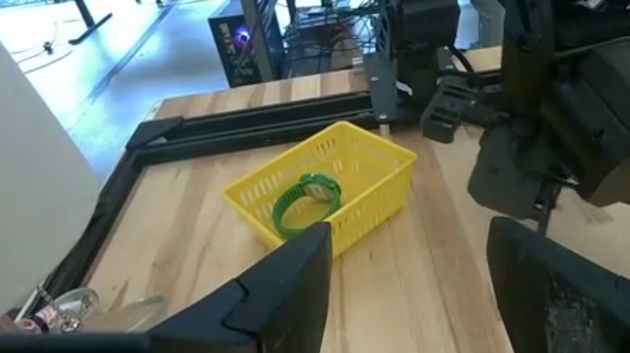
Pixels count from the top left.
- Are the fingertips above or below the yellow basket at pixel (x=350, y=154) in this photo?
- below
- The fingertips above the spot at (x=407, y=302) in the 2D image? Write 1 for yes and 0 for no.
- 1
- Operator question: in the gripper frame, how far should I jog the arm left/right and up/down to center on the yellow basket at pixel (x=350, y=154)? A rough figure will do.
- 4 cm to the left, 11 cm down
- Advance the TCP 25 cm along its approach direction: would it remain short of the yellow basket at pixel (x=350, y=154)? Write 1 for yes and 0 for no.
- 1
